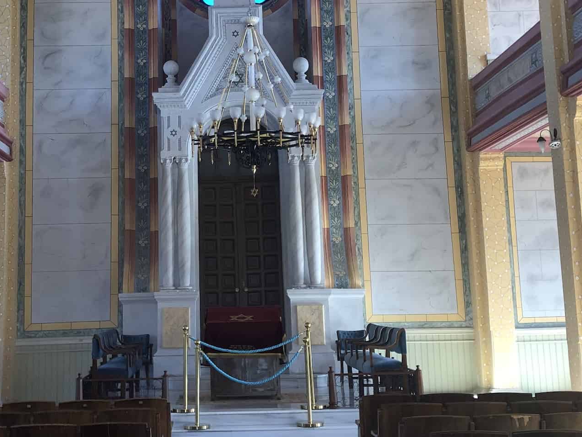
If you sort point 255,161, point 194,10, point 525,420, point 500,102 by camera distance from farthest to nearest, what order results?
point 194,10 > point 500,102 > point 255,161 > point 525,420

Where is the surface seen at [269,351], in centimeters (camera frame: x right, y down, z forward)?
(-33, 197, 1369)

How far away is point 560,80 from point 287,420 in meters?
5.43

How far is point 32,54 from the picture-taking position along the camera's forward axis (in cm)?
1566

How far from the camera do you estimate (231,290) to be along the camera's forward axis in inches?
662

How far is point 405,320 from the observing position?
15828mm

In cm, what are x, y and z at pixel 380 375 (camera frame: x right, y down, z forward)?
(121, 212, 1268)

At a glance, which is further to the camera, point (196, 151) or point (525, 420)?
point (196, 151)

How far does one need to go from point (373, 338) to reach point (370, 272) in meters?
1.89

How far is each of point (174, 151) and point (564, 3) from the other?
6755 millimetres

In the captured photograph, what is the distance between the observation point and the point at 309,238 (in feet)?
50.4

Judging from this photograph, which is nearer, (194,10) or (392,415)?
(392,415)

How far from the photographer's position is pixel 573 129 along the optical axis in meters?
11.1

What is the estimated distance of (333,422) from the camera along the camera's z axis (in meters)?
11.8

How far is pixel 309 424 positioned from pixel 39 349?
5998 millimetres

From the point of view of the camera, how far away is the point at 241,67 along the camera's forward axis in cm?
1495

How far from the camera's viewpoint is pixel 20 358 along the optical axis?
49.7 ft

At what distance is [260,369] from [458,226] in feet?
14.1

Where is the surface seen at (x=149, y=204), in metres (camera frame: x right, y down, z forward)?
(-2.48, -0.24, 15.67)

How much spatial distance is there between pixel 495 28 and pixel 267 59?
14.9 ft

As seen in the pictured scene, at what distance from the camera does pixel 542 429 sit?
649 cm

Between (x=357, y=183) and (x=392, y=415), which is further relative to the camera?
(x=357, y=183)

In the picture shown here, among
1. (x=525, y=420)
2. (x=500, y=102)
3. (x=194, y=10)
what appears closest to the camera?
(x=525, y=420)
